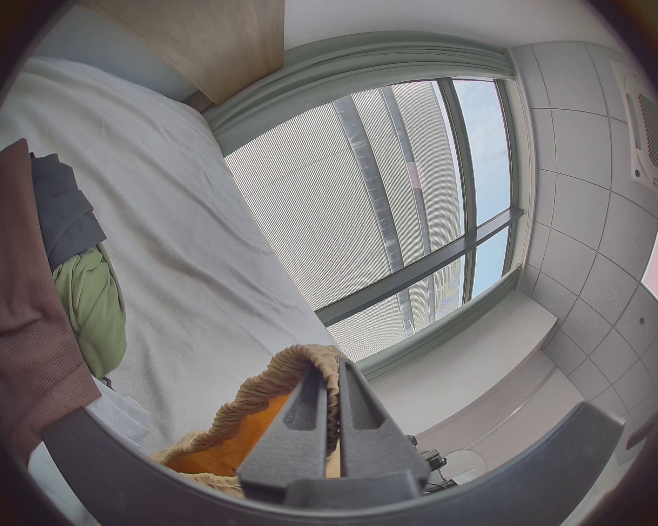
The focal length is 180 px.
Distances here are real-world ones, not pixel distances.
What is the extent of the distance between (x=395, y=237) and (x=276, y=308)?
108.7 cm

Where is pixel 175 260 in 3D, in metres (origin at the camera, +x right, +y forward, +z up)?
(-0.288, 0.278, 0.005)

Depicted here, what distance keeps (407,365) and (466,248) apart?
1441mm

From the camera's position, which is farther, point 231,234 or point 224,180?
point 224,180

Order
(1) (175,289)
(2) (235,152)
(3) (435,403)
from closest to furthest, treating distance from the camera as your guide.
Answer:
(1) (175,289), (2) (235,152), (3) (435,403)

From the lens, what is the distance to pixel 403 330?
1763 mm

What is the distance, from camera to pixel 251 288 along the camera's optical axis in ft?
1.80

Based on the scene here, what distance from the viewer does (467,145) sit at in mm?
1078

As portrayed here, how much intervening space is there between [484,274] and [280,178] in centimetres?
239.9

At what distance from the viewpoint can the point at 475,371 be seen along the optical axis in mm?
1439

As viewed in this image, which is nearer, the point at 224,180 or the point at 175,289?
the point at 175,289

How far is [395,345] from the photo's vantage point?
174.9 cm

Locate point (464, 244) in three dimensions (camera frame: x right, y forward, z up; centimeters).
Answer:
(128.8, 148.4, 18.4)

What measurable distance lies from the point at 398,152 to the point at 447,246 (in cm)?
99.6

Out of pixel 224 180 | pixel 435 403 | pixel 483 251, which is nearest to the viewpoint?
pixel 224 180

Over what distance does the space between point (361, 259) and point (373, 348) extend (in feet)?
3.32

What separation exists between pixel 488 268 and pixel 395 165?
1779 mm

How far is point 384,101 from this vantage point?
92.1 centimetres

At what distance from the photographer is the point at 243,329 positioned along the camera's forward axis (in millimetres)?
409

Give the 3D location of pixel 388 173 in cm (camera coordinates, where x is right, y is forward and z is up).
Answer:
(41.0, 114.8, 61.9)

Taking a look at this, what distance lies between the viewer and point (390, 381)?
176.6 cm

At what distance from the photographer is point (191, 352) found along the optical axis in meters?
0.23
